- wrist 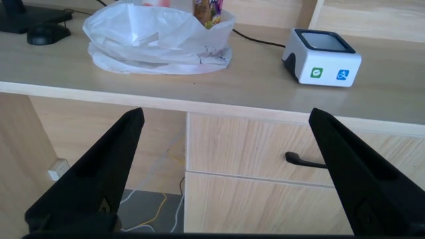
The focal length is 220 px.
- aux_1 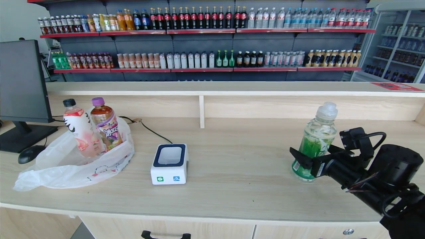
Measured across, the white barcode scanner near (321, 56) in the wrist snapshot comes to 132 mm.
